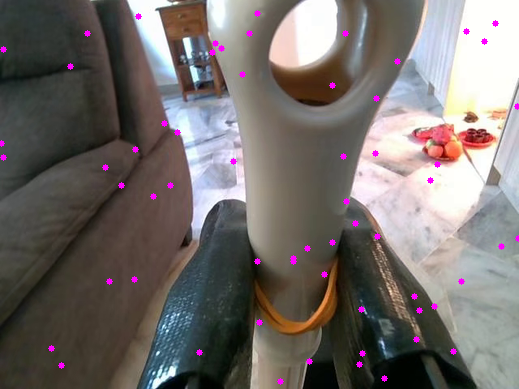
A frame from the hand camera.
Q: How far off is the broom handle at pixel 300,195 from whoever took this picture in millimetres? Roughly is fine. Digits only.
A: 60
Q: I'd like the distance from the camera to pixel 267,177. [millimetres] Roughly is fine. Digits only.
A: 60
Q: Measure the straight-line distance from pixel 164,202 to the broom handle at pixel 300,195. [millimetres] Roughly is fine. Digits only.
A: 940
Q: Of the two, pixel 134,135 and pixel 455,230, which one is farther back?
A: pixel 455,230
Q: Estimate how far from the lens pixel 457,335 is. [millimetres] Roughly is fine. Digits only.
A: 851
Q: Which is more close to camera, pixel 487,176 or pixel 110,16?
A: pixel 110,16
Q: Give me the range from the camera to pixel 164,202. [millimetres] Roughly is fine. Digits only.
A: 953
